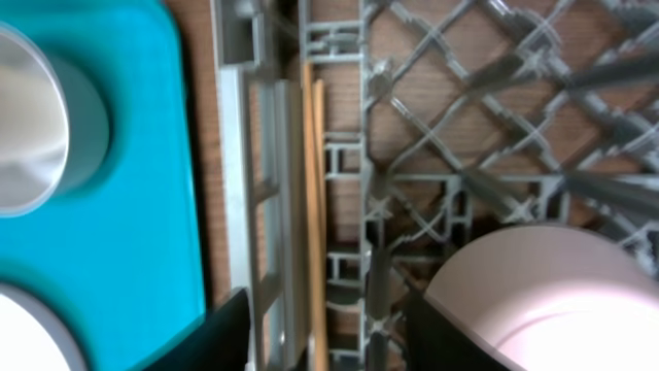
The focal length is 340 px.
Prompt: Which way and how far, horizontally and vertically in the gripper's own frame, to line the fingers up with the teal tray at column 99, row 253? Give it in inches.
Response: It's 7.4 in to the left and 3.6 in down.

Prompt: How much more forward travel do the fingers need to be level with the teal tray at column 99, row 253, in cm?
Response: About 15.0 cm.

